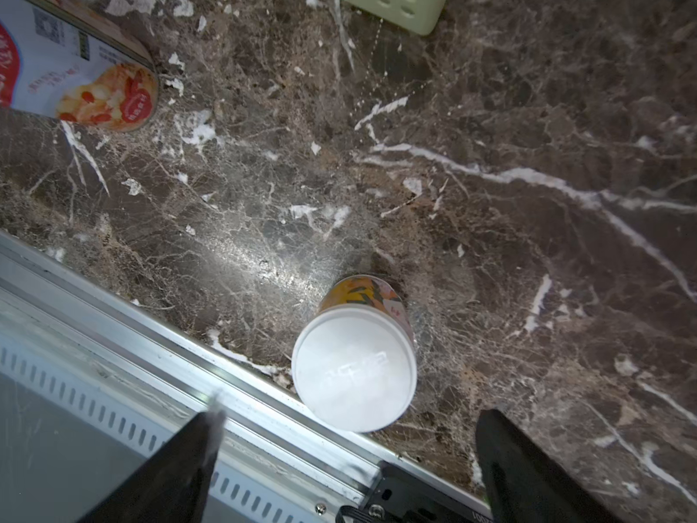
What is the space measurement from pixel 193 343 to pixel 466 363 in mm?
222

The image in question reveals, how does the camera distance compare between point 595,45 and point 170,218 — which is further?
point 170,218

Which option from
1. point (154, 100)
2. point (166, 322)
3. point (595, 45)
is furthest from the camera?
point (166, 322)

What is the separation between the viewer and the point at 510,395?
0.22 m

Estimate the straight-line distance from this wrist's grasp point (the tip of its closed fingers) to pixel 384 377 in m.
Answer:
0.06

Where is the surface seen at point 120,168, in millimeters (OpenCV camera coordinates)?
(-180, -68, 228)

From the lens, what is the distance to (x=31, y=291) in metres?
0.26

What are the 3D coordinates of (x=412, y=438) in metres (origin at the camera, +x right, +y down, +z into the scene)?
(0.051, 0.133, 0.236)

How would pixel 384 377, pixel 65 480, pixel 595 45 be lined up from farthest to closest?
pixel 65 480 > pixel 595 45 > pixel 384 377

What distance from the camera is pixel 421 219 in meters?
0.20

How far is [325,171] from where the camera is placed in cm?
20.8

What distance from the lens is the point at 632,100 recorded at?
0.18m

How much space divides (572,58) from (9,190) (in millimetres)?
432

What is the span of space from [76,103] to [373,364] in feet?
0.73

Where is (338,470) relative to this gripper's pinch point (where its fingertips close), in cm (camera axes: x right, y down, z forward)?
(-0.8, 11.7, 15.6)

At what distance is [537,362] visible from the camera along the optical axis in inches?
8.36

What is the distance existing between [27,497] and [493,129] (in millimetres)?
547

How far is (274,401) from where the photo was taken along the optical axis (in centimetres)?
24.7

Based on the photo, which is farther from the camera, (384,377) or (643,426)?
(643,426)

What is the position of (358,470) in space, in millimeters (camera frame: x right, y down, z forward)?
(8, 165, 247)

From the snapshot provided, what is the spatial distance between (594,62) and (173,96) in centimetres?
27.5

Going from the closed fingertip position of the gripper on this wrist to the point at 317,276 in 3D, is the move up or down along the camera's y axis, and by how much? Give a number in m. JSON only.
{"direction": "up", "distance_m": 0.040}

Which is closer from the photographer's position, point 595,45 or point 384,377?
point 384,377

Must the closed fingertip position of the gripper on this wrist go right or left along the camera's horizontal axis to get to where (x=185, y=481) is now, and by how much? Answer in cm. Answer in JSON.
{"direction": "left", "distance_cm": 4.3}

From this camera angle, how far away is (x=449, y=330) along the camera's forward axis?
0.710 ft

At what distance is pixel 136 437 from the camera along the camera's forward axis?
27.0cm

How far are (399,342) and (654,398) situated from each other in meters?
0.20
